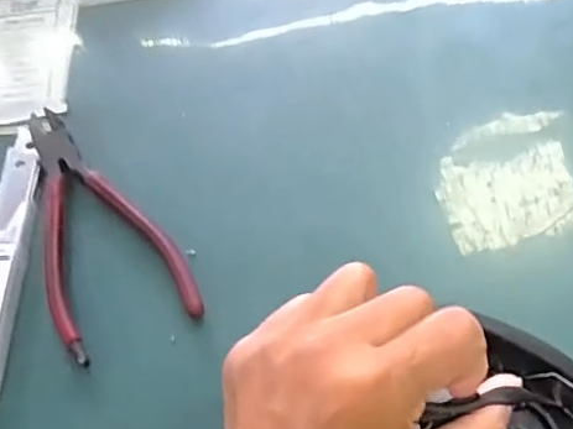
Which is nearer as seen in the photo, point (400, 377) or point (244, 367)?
point (400, 377)

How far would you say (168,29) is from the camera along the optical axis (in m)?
0.455

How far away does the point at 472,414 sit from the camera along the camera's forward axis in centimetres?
22.8

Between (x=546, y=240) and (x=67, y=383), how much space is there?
0.820 ft

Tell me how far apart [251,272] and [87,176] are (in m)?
0.107

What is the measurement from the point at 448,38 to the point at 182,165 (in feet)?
0.574

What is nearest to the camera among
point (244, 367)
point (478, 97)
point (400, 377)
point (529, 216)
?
point (400, 377)

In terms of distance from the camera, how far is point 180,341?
0.350 m

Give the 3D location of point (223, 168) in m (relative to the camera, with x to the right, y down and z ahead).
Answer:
(-0.035, -0.026, 0.400)

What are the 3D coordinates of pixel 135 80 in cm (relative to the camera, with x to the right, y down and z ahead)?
(-9.1, -8.1, 43.5)

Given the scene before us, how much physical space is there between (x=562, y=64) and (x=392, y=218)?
0.139 metres

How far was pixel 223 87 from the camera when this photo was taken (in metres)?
0.430

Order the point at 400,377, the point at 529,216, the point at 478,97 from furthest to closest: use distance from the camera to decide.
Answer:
the point at 478,97
the point at 529,216
the point at 400,377

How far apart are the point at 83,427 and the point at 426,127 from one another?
240mm

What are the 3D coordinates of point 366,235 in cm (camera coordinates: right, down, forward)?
(4.4, 1.1, 38.0)

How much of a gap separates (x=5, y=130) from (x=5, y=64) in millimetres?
51

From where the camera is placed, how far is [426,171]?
39.0 centimetres

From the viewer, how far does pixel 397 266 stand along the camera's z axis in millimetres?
370

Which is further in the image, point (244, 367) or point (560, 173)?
point (560, 173)

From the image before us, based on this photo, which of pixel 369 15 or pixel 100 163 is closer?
pixel 100 163

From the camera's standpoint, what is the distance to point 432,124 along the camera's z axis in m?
0.401

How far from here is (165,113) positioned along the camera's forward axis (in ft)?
1.380

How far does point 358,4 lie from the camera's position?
44.5 centimetres
